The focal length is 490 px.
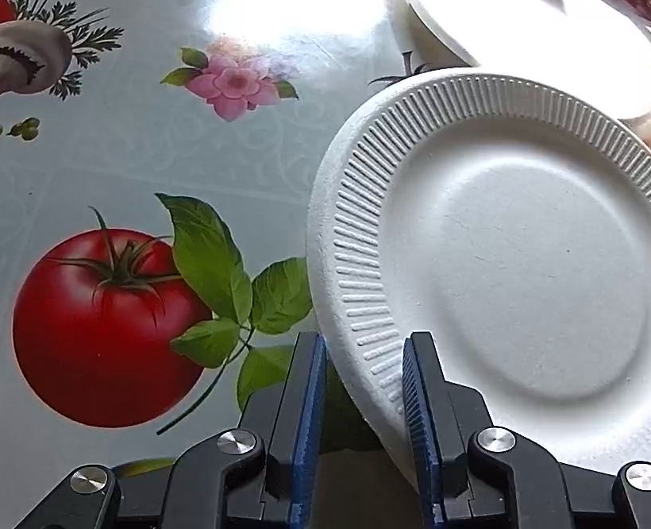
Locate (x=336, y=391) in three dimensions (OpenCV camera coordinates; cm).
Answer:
(0.3, 4.0, 15.0)

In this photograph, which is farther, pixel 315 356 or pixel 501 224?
pixel 501 224

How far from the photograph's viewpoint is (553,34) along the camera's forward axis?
0.900 ft

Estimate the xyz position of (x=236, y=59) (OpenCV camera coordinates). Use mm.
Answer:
(-42, -92, 205)

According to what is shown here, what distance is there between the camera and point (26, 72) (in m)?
0.180

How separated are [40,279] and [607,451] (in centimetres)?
19.4

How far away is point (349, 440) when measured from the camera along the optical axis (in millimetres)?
144

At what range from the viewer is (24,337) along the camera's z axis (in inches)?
5.39

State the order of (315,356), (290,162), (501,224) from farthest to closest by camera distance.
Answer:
(290,162) → (501,224) → (315,356)

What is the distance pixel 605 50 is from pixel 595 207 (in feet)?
0.552

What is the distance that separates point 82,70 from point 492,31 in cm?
22.8

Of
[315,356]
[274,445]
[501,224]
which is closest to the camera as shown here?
[274,445]

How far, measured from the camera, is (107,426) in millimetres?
132

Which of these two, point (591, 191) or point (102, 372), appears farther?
point (591, 191)

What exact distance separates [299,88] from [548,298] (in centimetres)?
13.5

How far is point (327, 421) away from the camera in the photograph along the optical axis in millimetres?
146

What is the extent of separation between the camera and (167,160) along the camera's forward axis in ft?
0.576

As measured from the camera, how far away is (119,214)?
162mm

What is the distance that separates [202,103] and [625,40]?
0.924ft

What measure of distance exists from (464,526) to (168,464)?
0.309 feet

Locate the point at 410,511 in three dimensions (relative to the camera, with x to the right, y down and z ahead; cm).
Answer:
(2.5, 7.7, 13.7)

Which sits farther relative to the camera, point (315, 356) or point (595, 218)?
point (595, 218)

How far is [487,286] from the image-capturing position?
0.506 ft
